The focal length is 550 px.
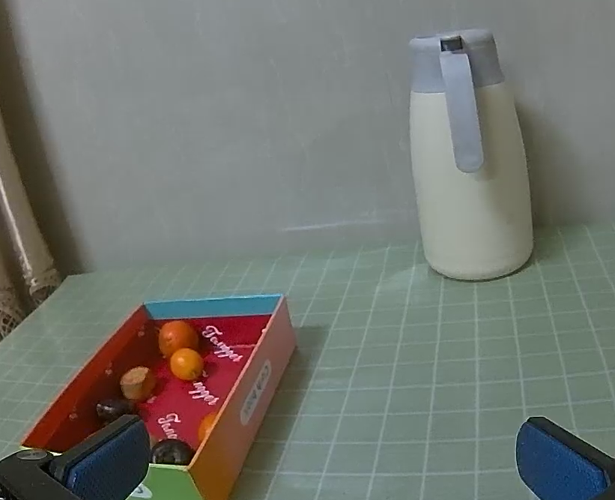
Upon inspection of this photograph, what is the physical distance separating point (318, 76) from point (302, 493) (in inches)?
20.68

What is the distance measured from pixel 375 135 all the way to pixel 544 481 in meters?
0.652

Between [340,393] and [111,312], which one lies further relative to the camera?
[111,312]

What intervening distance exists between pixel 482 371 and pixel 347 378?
0.121 m

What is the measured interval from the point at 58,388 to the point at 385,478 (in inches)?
15.43

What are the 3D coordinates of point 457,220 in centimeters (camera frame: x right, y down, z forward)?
(15.8, -3.2, 58.1)

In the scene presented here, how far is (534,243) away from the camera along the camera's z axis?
2.181ft

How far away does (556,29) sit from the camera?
1.985 feet

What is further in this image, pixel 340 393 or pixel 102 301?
pixel 102 301

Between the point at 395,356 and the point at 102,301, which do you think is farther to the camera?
the point at 102,301

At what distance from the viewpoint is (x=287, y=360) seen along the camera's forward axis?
1.768 ft

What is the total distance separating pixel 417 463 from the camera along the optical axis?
37.8 cm

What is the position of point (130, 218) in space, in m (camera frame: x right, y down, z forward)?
(-0.288, -0.053, 0.885)

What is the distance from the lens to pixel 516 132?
55.8cm

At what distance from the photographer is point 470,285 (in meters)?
0.602

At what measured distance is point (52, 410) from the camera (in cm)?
43.4

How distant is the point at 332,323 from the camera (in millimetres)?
594

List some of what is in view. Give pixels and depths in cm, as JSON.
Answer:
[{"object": "white thermos jug", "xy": [471, 159], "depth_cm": 50.5}]
